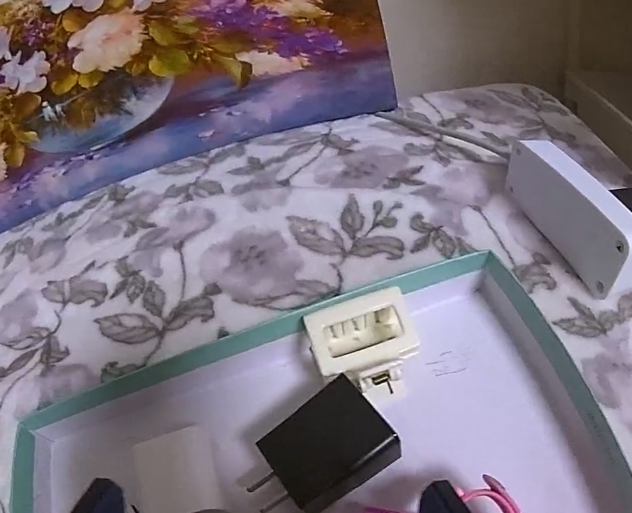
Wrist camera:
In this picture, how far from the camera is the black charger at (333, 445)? 160 mm
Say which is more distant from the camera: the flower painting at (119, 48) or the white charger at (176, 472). the flower painting
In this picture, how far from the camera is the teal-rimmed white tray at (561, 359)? 175 mm
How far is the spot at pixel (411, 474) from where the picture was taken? 171 mm
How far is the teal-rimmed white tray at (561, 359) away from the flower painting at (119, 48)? 406 mm
